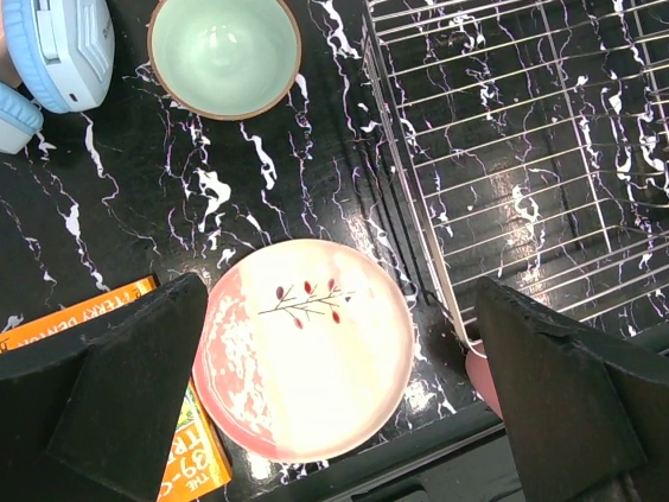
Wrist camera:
> If we only count the gripper's forward direction, how far is the mint-green bowl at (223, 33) from the fingertips in inches? A rough figure will do.
12
> What's the along-axis gap between the gripper tips and the large pink plate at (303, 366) in inches? A rough figure will do.
4
> Tell me the sideways offset of the orange book at (197, 469) relative to the end effector. (Unit: inches) A rough figure will do.
left 5
> Do you know how far the fingertips are from the dish rack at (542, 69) in inches? A rough figure will do.
17
> Left/right offset of the mint-green bowl with respect to the end effector in inches? A rough figure will do.
left 4
